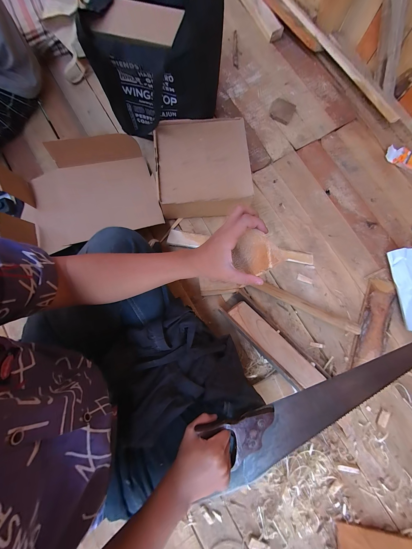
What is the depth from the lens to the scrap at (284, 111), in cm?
71.2
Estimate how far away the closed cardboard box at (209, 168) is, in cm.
60.6
